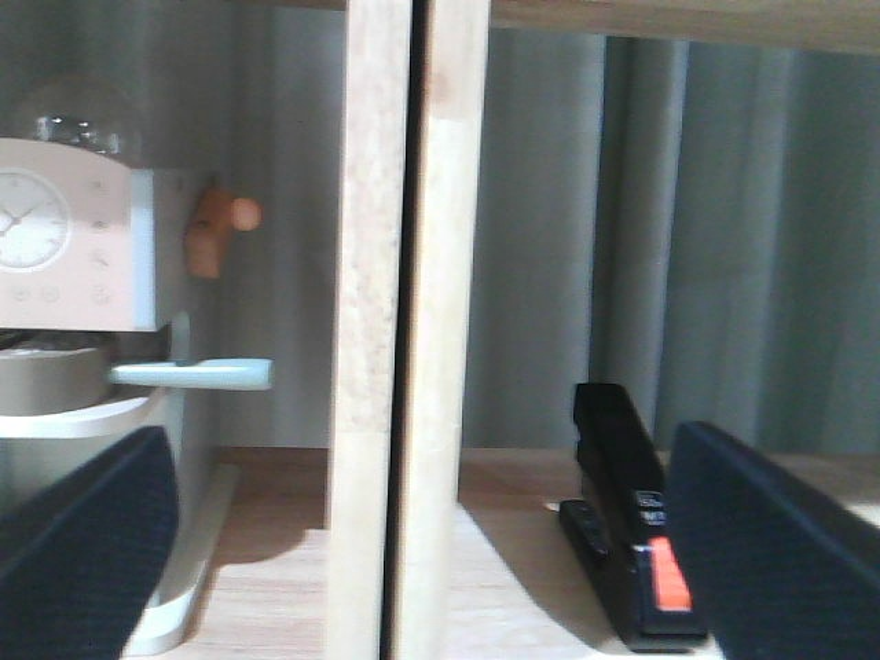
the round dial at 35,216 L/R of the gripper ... left
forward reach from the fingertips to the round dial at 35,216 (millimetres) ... 166
